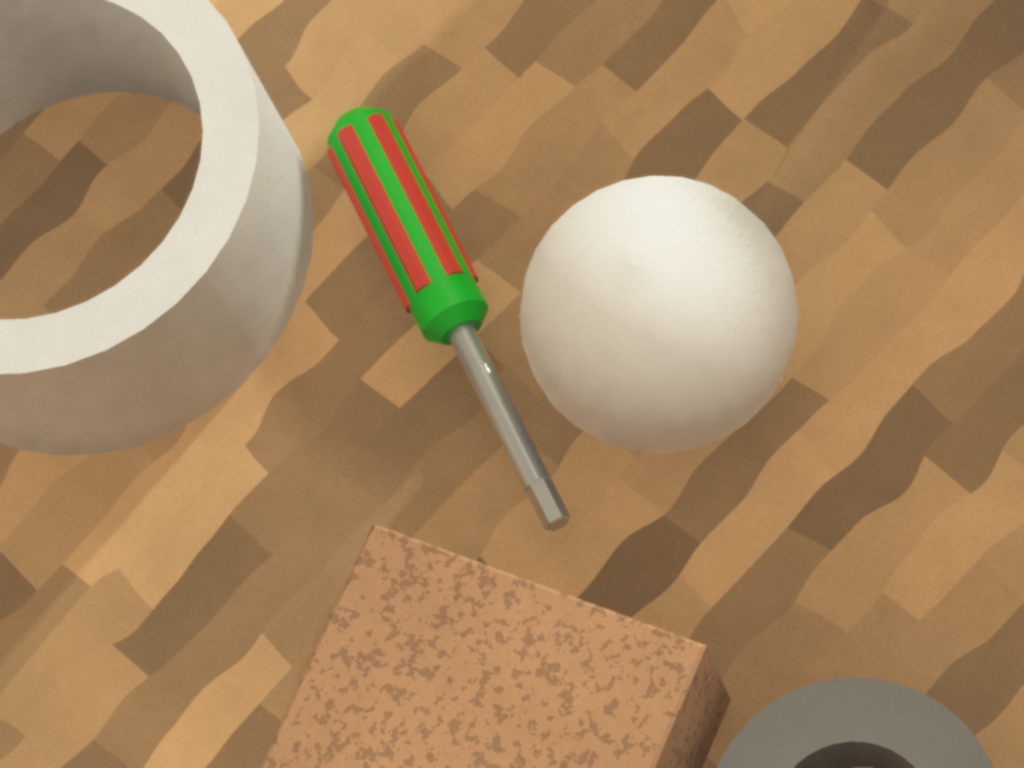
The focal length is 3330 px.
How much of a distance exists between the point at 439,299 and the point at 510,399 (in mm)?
26

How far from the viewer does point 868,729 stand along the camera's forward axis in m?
0.651

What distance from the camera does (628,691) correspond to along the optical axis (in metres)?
0.641

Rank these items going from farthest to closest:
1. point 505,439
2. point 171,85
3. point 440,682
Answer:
point 171,85
point 505,439
point 440,682

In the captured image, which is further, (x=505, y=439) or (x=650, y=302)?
(x=505, y=439)

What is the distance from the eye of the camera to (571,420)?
2.222ft

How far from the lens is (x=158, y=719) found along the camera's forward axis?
0.699 m

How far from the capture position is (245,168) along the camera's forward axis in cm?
68.9

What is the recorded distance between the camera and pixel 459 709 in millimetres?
646

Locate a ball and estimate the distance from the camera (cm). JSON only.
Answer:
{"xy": [658, 314], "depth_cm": 65.3}

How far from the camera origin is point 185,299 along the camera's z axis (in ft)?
2.238

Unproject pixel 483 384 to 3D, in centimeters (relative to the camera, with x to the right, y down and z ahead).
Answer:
(-0.6, 0.0, 70.2)

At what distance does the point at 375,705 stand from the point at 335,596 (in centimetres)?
5.6

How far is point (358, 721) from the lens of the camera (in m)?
0.649

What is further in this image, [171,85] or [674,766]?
[171,85]

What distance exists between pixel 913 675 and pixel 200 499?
6.22 inches

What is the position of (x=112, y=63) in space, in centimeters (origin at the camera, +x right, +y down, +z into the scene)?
(-8.9, -7.1, 74.3)

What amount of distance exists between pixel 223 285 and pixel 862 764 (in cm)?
16.4
